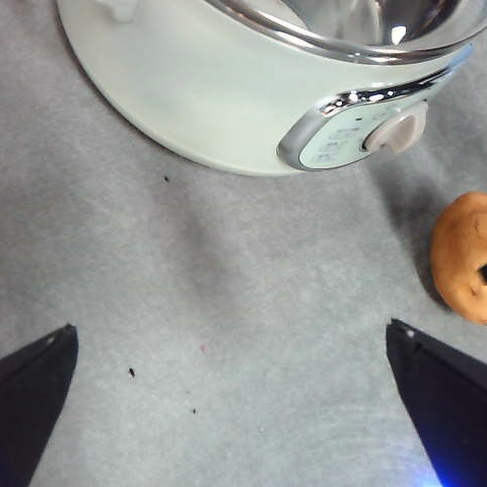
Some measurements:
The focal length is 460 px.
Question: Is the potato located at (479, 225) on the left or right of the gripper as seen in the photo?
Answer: Right

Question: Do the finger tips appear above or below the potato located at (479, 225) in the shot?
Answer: Below

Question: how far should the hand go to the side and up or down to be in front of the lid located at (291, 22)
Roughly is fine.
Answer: Right: 2 centimetres; up: 9 centimetres

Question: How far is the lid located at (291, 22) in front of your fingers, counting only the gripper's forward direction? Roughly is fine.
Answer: 9 centimetres

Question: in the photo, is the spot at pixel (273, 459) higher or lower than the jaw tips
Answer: Lower

